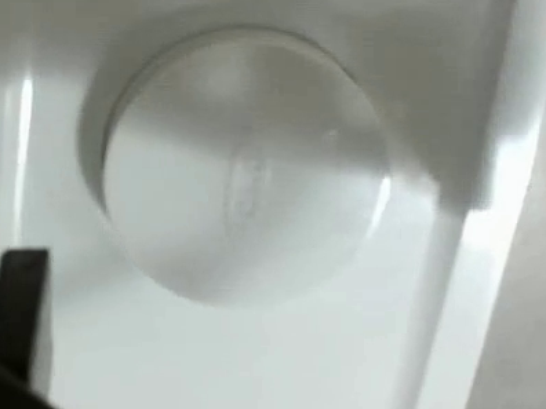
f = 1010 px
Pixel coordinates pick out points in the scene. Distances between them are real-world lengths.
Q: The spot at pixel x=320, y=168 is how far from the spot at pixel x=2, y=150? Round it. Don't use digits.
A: Six centimetres.
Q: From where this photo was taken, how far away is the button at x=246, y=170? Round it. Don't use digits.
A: Eighteen centimetres.
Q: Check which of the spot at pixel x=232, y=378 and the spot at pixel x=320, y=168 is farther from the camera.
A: The spot at pixel x=232, y=378.
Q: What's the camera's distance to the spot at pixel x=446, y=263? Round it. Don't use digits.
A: Twenty-one centimetres.
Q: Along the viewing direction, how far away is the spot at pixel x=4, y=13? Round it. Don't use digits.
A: Eighteen centimetres.
